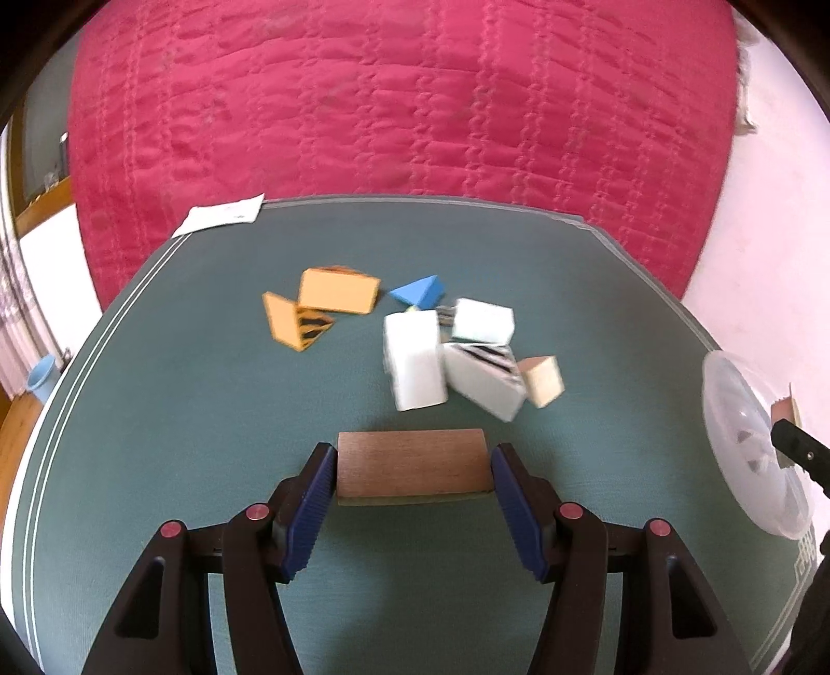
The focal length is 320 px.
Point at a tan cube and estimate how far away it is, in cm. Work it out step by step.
Location: (542, 380)
Edge pixels: (535, 357), (550, 403)
Size in the image = sqrt((550 - 535)^2 + (403 - 357)^2) = 48 px
Physical size ≈ 3.3 cm
Distance = focal length * physical size / size in the image = 320 * 3.3 / 48 = 22.0 cm
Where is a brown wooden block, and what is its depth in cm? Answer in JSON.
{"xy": [413, 468], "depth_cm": 11.0}
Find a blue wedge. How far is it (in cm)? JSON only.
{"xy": [418, 292], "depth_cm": 23.7}
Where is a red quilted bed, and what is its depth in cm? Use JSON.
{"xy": [389, 104], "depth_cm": 41.4}
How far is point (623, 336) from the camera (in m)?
0.28
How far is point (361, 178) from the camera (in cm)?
49.7
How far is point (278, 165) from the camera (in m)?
0.45
